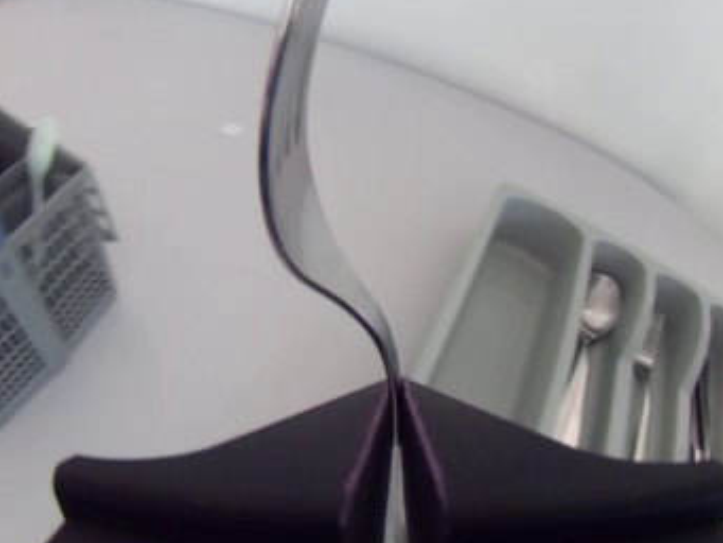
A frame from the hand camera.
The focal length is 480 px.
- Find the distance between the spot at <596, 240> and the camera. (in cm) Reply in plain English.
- 37.0 centimeters from the camera.
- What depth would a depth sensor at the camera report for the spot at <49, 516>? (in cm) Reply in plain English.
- 21.6 centimeters, roughly.
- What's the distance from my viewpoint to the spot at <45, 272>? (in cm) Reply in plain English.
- Somewhere near 23.4 centimeters.
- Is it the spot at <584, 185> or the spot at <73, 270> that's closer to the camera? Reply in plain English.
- Pretty sure it's the spot at <73, 270>.
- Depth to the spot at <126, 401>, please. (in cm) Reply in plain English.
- Estimated at 27.6 centimeters.
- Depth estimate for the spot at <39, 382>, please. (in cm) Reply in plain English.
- Looks like 26.3 centimeters.
